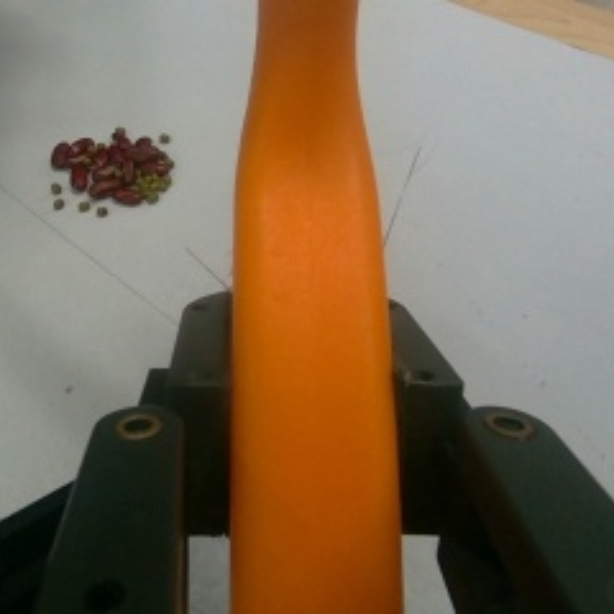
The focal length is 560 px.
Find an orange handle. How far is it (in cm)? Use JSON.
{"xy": [318, 564], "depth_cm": 6.8}
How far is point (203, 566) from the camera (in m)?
0.172
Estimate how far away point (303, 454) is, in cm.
7.3
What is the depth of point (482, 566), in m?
0.066
